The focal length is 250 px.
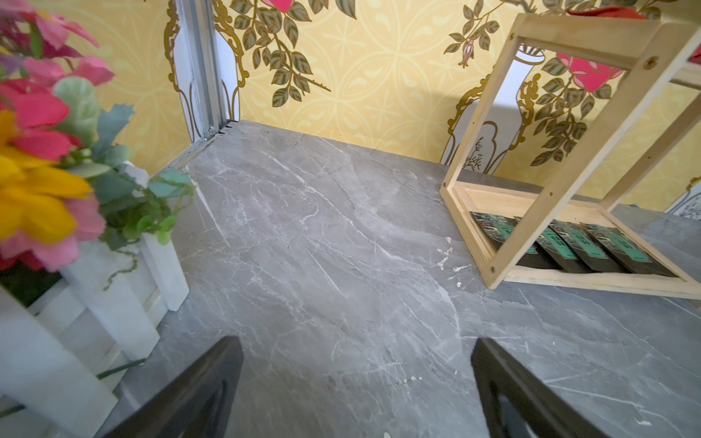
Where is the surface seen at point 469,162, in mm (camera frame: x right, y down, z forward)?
(254, -102, 530)

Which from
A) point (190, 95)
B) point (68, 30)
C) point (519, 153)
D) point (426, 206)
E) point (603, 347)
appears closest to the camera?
point (68, 30)

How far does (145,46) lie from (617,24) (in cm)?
48.6

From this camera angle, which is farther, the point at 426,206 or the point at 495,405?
the point at 426,206

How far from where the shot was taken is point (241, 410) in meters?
0.159

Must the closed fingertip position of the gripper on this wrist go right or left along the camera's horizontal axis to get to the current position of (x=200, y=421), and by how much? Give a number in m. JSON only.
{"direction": "left", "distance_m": 0.049}

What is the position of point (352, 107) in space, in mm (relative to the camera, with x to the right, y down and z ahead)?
(0, -191, 475)

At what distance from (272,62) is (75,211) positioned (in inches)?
17.21

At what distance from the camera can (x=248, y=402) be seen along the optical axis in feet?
0.535

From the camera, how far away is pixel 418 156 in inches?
20.68

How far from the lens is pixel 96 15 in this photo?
25.2 centimetres

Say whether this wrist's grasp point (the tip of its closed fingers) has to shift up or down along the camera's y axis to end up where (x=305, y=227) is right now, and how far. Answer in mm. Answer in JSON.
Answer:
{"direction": "up", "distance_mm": 33}

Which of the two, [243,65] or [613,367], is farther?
[243,65]

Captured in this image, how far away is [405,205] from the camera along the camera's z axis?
36.8cm

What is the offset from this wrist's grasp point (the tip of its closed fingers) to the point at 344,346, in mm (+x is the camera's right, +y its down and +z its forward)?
(-6, 53, 106)

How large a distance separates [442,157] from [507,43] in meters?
0.252

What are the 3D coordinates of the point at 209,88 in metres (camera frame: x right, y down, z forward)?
(-0.255, -0.207, 0.436)

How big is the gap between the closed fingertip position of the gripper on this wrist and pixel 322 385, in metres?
0.109

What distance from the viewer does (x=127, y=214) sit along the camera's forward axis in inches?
4.77

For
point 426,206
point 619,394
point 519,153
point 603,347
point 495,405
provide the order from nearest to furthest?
point 495,405 < point 619,394 < point 603,347 < point 426,206 < point 519,153

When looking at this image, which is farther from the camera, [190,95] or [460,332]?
[190,95]

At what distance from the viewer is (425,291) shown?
25.6cm

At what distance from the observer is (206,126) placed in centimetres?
46.2

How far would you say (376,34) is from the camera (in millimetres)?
406

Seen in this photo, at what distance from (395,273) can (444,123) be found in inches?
13.59

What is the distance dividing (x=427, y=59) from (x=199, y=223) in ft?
1.398

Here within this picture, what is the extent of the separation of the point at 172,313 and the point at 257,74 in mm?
405
